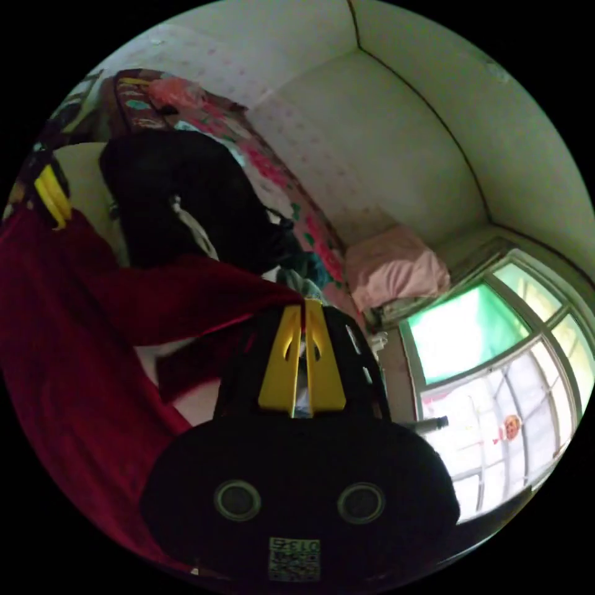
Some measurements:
Prompt: Does the camera see the spot at (353, 217) from a shorter distance than the spot at (433, 301)?
Response: no

Prompt: Next, the distance between the spot at (393, 326) and the spot at (406, 168). A rough figure will do. Answer in a sentence.
Response: The Euclidean distance from the spot at (393, 326) to the spot at (406, 168) measures 1.5 meters.

Prompt: Estimate depth: the spot at (385, 153). A rough figure will do. Answer in a sentence.
Response: The estimated depth of the spot at (385, 153) from the camera is 1.2 meters.

Prompt: how far apart the spot at (438, 281) and the spot at (385, 153)
A rough figure will do. Answer in a sentence.
Response: The direct distance between the spot at (438, 281) and the spot at (385, 153) works out to 1.3 meters.

Prompt: Please tell me the depth of the spot at (406, 168) as seen from the camera. A rough figure will do. Answer in a sentence.
Response: The camera depth at the spot at (406, 168) is 1.2 meters.

